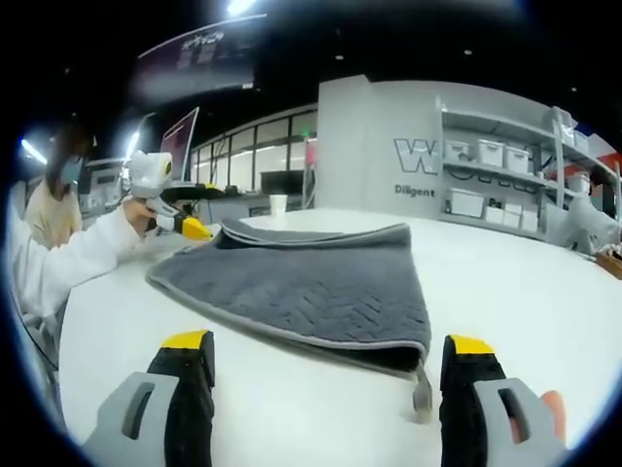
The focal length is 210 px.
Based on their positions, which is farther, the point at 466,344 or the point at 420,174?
the point at 420,174

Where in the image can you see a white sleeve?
(68,258)

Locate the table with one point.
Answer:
(525, 282)

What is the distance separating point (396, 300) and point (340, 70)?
324.0 cm

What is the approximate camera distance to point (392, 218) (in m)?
0.892

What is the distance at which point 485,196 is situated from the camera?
1.929m

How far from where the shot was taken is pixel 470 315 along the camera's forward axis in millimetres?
171

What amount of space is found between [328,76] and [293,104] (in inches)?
44.53

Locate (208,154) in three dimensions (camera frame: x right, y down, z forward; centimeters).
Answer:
(-313.7, -245.8, 467.0)

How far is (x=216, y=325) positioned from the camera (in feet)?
0.519

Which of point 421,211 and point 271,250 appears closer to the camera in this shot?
point 271,250

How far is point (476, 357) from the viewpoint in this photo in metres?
0.064

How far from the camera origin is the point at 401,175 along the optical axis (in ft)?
8.042

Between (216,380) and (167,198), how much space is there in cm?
33.4

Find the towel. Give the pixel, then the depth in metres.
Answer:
(311,282), 0.223 metres

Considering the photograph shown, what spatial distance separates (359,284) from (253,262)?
0.471 ft

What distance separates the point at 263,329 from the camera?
0.482ft

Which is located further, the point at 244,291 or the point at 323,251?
the point at 323,251

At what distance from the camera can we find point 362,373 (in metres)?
0.119

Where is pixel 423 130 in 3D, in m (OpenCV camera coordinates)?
(1.313, -1.461, 2.154)
